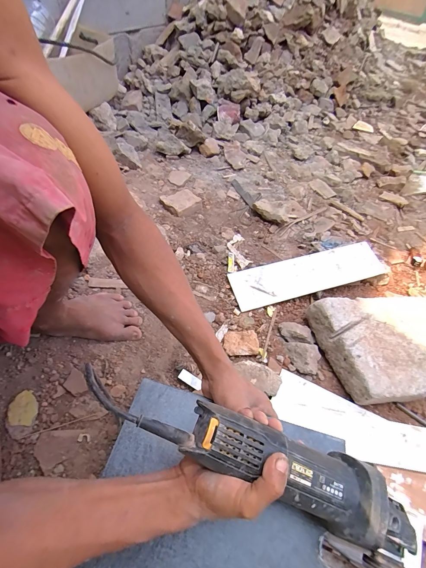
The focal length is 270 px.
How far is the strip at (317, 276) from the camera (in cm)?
63.9
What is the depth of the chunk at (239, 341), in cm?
52.8
